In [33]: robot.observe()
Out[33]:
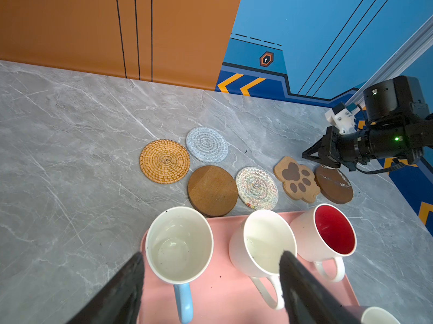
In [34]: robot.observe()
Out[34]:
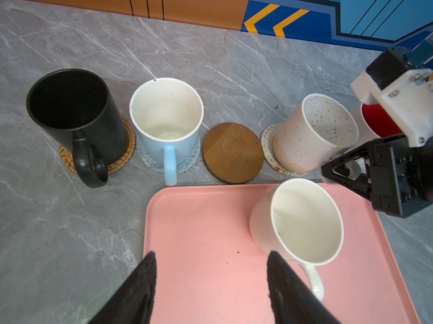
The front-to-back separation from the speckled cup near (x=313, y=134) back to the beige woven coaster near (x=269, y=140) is 10.0 cm.
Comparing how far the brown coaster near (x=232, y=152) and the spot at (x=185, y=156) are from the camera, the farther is the brown coaster near (x=232, y=152).
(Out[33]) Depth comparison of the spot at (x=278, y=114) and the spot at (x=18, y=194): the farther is the spot at (x=278, y=114).
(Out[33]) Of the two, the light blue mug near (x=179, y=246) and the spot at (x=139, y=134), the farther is the spot at (x=139, y=134).
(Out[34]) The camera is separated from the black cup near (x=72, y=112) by 24.6 cm.
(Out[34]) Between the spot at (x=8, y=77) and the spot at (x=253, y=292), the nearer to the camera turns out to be the spot at (x=253, y=292).
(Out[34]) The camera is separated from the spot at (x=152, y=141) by 19.6 cm.
